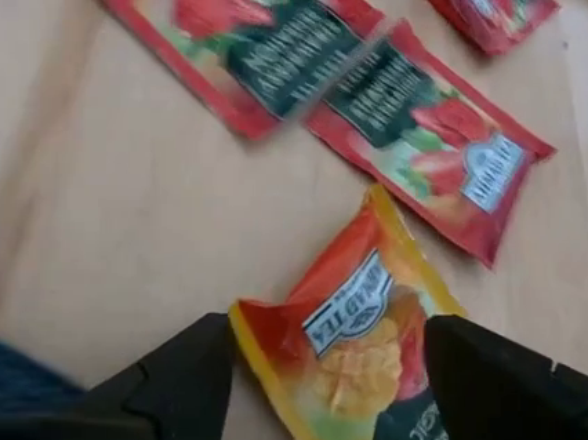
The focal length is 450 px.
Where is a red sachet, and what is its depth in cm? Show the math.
Pixel: (403, 119)
Opposite edges: (351, 71), (512, 203)
Apparent size = √((512 - 351)² + (203 - 71)²) = 208 px
Physical size ≈ 7.0 cm
Distance from the camera = focal length × physical size / apparent size = 450 × 7.0 / 208 = 15.1 cm
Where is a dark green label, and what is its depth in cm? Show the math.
Pixel: (385, 87)
Opposite edges: (356, 67), (414, 126)
Apparent size = √((414 - 356)² + (126 - 67)²) = 83 px
Physical size ≈ 2.8 cm
Distance from the camera = focal length × physical size / apparent size = 450 × 2.8 / 83 = 15.2 cm
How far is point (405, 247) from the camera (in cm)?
12.7
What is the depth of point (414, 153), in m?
0.146
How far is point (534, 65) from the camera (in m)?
0.192
